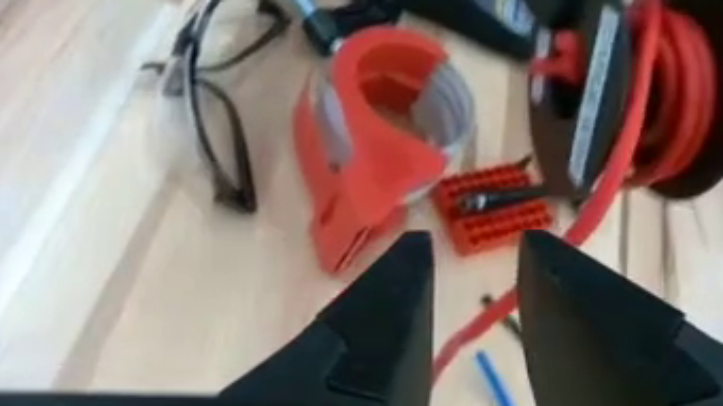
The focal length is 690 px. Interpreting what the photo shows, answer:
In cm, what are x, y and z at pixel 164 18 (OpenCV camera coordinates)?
(-11.6, -11.0, 40.5)

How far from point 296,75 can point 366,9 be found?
7.0cm

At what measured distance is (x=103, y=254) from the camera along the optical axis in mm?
326

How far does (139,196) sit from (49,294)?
6.2 cm

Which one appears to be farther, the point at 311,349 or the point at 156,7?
the point at 156,7

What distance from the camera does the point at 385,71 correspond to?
1.295 ft

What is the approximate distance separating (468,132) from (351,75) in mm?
73

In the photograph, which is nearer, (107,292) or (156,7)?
(107,292)

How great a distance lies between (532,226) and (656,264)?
98 mm

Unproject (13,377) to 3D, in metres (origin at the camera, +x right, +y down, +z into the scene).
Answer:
(-0.140, 0.070, 0.291)

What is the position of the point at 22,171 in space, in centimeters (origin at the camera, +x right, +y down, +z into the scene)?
(-16.0, -1.6, 33.3)

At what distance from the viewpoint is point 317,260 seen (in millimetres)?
360

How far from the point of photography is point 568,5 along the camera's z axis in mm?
179

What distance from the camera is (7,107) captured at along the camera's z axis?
346mm

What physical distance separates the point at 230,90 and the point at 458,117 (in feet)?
0.43

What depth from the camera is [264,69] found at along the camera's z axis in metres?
0.41

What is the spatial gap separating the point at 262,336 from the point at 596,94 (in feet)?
0.71

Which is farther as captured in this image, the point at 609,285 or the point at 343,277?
the point at 343,277

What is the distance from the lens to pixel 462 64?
470 millimetres

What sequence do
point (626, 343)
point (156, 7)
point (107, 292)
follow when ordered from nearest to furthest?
point (626, 343) < point (107, 292) < point (156, 7)

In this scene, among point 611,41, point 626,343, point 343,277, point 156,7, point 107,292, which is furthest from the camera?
point 156,7

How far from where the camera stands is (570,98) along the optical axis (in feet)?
0.58

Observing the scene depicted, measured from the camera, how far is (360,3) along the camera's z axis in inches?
17.50
